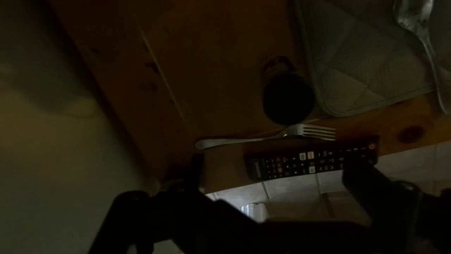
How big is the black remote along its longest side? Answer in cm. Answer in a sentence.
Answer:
It's 16.6 cm long.
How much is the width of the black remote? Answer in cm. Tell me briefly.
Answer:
Just about 3.7 cm.
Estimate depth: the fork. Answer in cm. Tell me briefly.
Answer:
Close to 33.2 cm.
